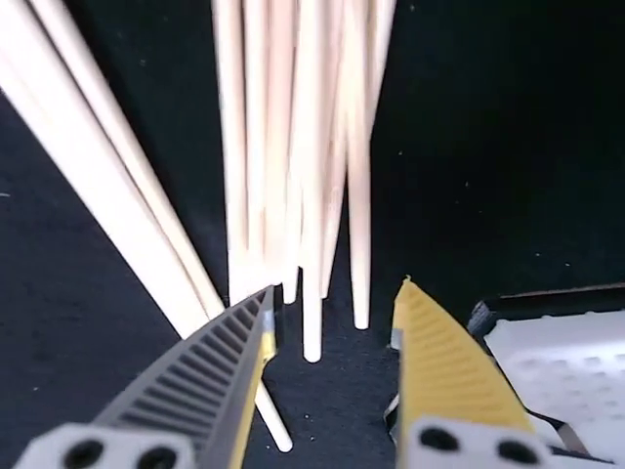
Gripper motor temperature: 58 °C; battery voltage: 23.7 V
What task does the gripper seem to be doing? It seems to be reaching to pick up thin sticks from a dark surface.
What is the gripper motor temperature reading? 58 °C
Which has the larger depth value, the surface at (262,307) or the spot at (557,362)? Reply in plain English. My answer is the spot at (557,362).
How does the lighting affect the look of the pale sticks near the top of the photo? They look washed out and overexposed.
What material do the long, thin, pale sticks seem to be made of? Wood
